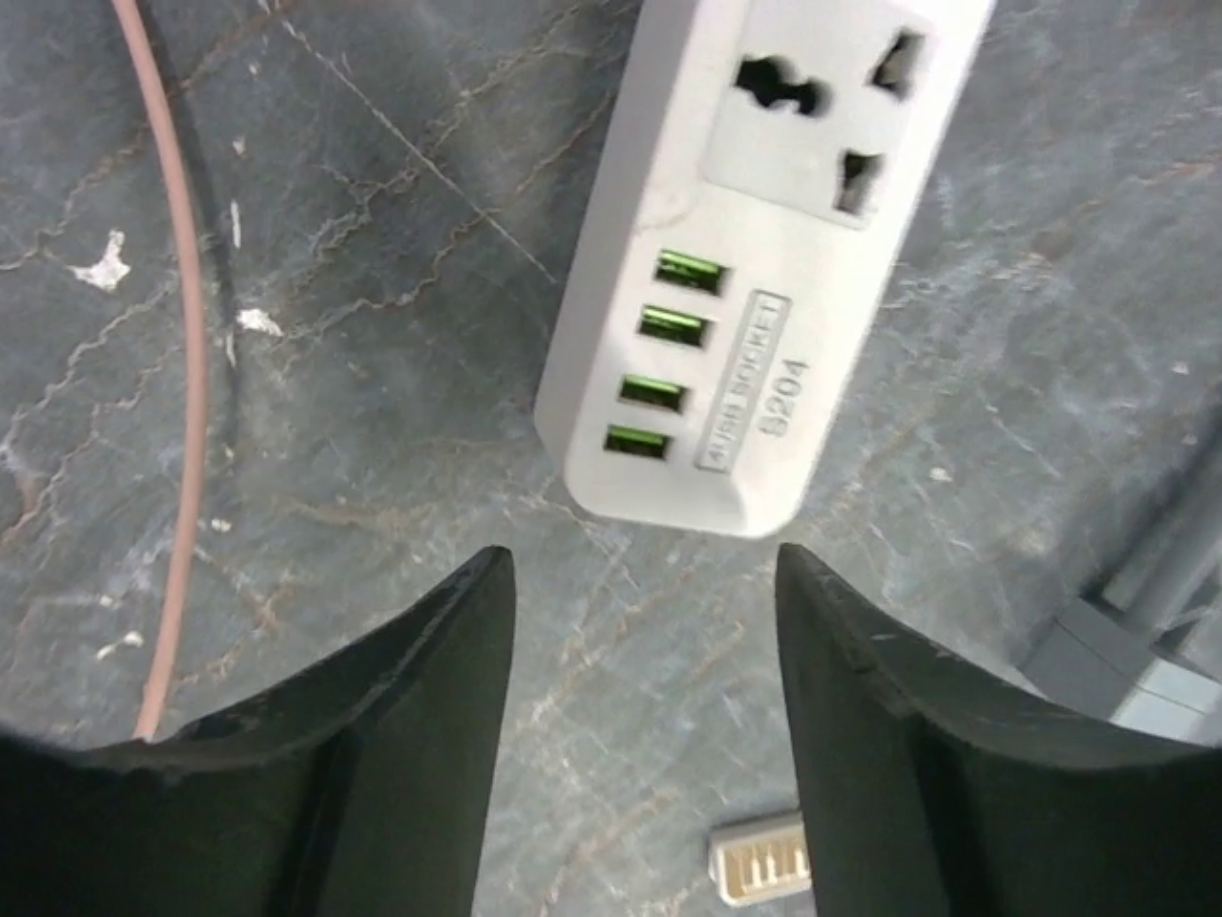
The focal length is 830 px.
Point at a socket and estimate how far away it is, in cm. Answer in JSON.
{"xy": [789, 96], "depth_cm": 13.3}
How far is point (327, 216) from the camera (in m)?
0.15
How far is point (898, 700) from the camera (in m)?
0.08
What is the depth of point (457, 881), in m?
0.10
